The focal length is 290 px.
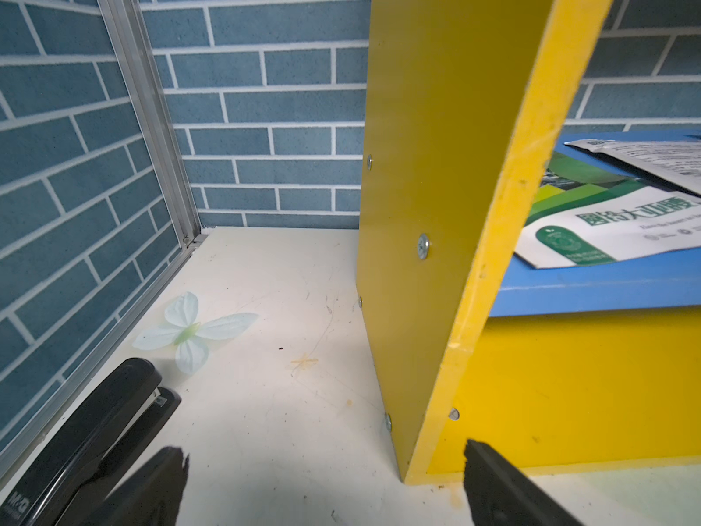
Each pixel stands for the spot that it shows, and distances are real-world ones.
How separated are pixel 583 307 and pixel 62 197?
426mm

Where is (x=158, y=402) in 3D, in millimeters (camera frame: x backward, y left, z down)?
(-202, 144, 97)

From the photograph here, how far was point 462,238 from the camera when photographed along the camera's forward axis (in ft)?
0.329

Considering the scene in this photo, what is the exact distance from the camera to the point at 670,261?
0.114 m

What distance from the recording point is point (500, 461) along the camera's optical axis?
0.273 ft

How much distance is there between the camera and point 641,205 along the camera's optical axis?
14.7 cm

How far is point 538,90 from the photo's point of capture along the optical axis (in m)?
0.075

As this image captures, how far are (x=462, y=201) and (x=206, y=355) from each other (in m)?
0.252

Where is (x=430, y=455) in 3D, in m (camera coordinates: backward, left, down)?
(-0.157, -0.042, 0.097)

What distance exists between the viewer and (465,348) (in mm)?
113

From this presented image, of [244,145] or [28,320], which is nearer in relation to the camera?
[28,320]

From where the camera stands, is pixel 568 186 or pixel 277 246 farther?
pixel 277 246

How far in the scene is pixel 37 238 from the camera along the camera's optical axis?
10.08 inches

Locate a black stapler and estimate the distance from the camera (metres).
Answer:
(94, 437), 0.155 metres

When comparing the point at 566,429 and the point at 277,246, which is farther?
the point at 277,246

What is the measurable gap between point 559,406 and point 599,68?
1.197 ft

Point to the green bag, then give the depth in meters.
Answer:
(622, 222), 0.135 meters

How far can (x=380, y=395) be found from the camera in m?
0.234

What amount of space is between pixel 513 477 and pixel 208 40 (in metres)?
0.483
